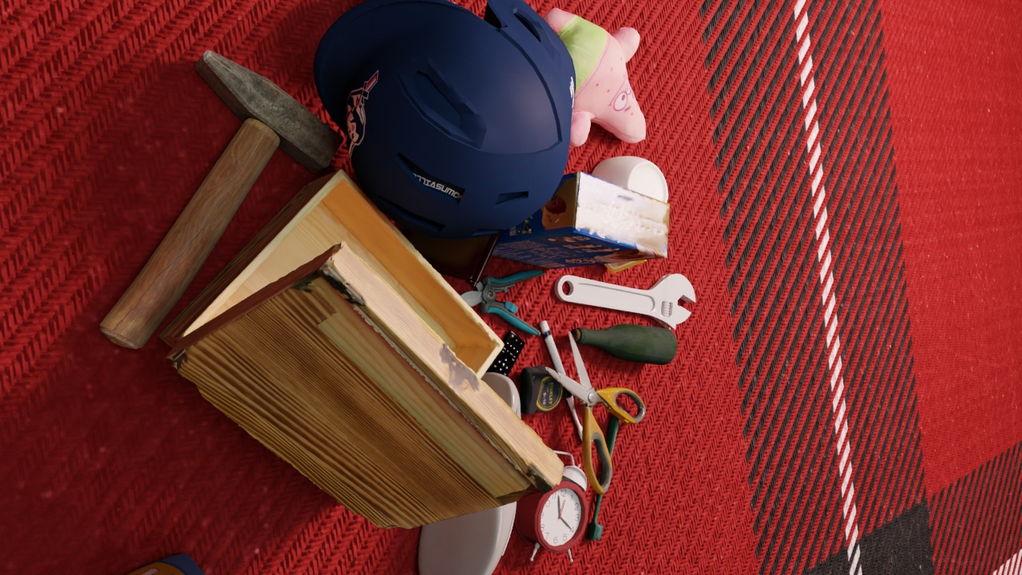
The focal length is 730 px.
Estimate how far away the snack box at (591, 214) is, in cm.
88.4
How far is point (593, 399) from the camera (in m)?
0.98
